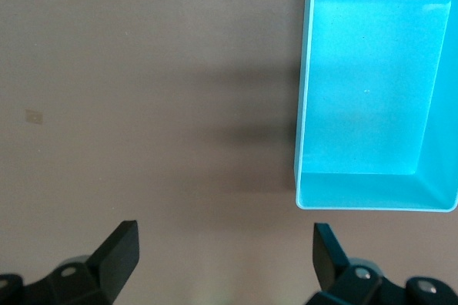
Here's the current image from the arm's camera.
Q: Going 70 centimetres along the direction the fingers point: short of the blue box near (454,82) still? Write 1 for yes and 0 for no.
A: 0
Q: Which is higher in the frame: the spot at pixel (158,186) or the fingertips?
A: the spot at pixel (158,186)
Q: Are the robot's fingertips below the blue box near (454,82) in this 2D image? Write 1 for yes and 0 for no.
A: 1
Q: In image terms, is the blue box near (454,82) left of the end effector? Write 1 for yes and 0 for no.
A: 0
